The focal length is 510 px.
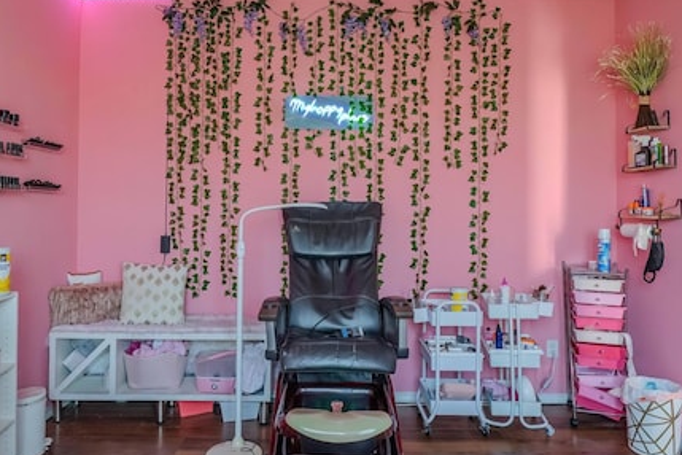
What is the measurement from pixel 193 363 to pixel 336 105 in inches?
77.4

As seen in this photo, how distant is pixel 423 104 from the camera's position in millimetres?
3434

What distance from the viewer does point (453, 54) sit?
11.3ft

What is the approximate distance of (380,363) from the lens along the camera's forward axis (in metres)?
2.47

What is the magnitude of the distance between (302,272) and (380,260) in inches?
26.2

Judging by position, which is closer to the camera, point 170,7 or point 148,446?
point 148,446

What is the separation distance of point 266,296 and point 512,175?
73.9 inches

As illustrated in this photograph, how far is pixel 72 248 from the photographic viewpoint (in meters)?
3.35

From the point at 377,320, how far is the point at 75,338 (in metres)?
1.82

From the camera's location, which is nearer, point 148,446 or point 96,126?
point 148,446

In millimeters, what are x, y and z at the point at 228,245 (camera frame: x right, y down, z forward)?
(-775, 120, 3429)

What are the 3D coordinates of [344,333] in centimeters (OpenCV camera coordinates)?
(1, 56, 274)

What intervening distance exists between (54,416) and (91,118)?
1.94 metres

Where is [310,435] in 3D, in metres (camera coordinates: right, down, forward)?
(-0.11, 0.75, 1.90)

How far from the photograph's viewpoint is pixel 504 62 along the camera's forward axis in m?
3.45

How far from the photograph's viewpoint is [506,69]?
3.45m

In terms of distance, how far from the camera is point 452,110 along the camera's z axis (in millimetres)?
3447

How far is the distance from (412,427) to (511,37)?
2.61 meters

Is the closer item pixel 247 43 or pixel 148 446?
pixel 148 446

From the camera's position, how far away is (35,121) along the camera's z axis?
291 centimetres

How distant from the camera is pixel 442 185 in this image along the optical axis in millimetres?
3475
